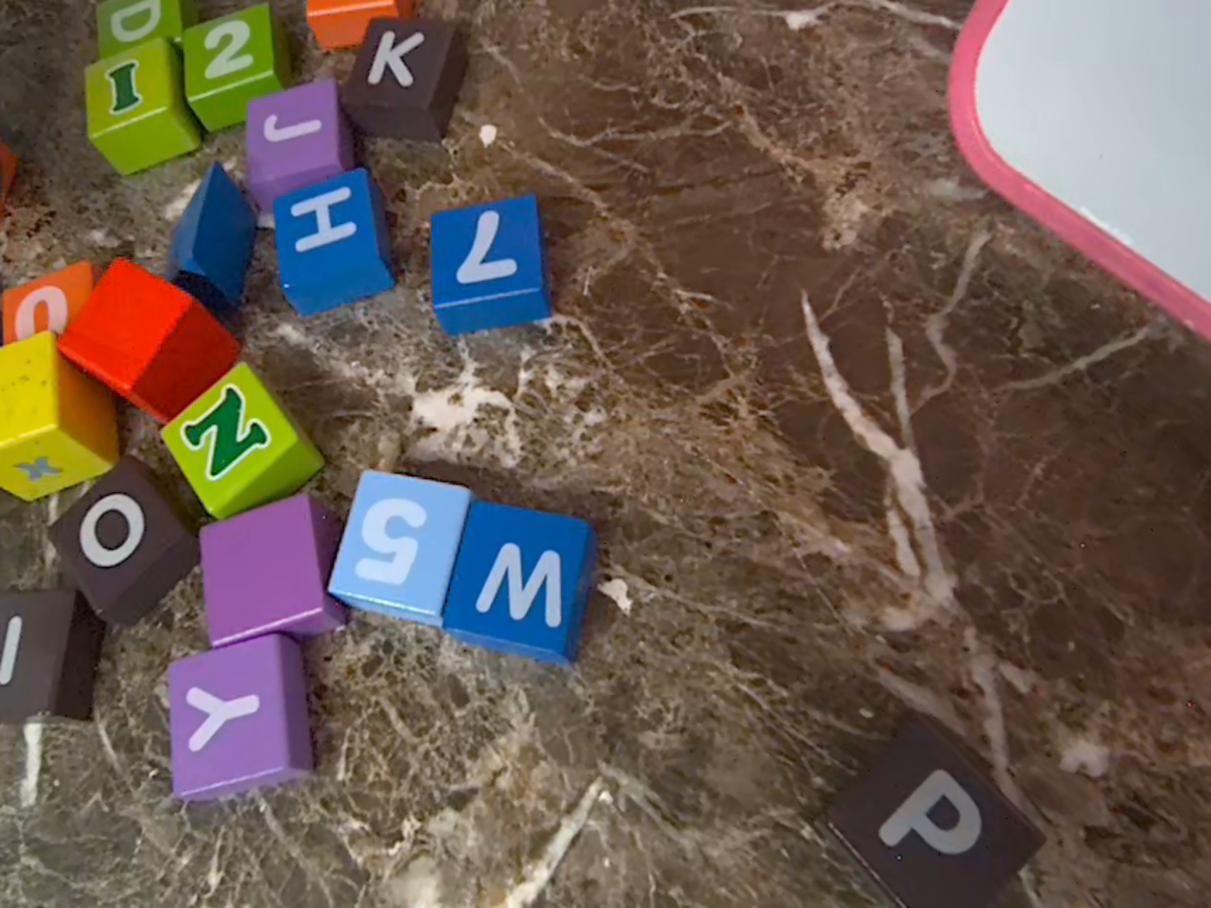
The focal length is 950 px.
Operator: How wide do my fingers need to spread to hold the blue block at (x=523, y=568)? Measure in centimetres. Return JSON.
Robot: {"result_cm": 3.1}
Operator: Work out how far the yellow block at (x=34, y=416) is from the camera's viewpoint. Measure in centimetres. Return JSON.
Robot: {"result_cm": 24.6}
